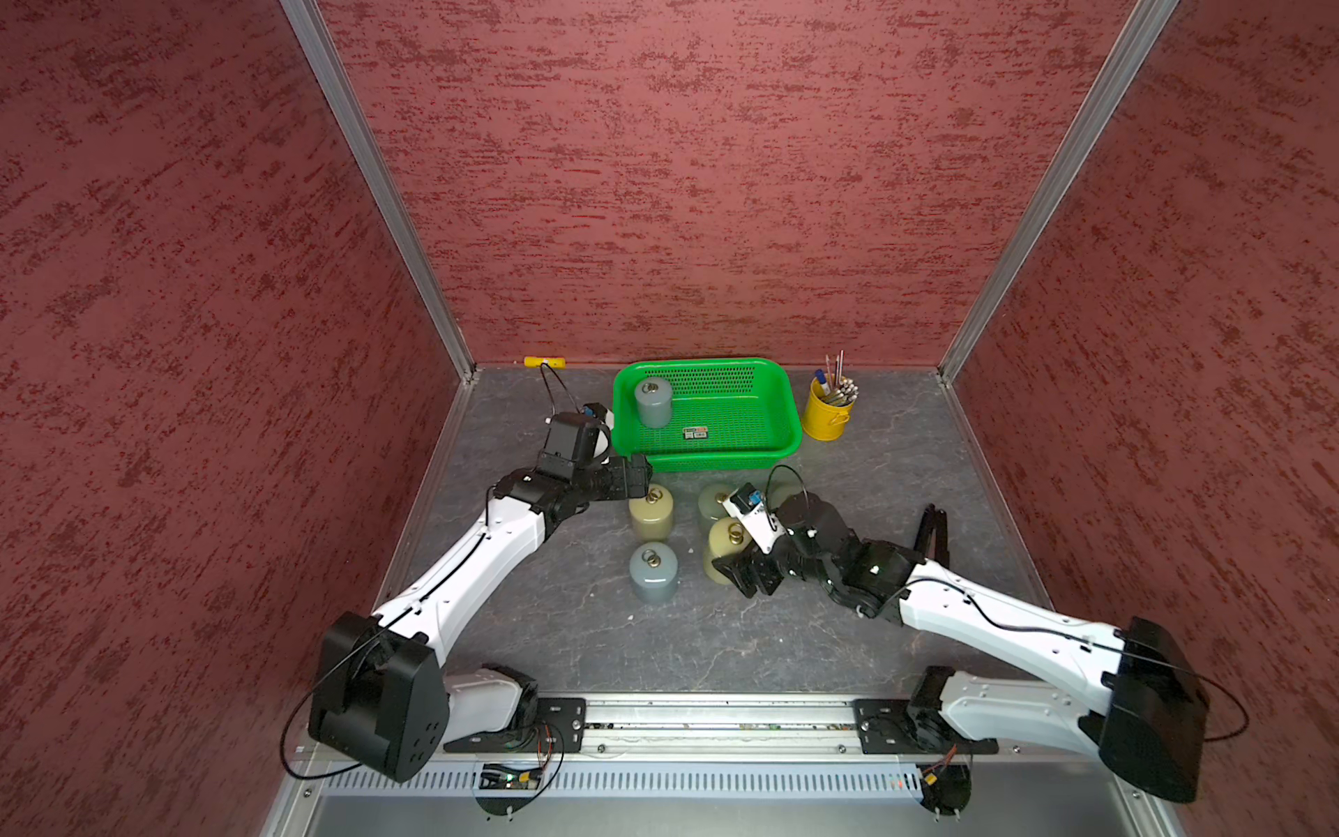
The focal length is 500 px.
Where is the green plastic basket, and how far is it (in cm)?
(729, 414), 114.4 cm
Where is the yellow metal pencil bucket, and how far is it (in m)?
(825, 420), 1.048 m
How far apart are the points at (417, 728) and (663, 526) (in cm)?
54.0
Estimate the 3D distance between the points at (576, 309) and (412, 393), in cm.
38.3
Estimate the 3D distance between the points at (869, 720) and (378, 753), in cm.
65.1
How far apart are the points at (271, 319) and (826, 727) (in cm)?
98.7
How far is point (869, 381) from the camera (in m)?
1.213
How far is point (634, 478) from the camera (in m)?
0.759
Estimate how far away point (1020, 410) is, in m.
1.017
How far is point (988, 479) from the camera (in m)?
1.100
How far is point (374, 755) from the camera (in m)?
0.409
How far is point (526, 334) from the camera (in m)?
1.199
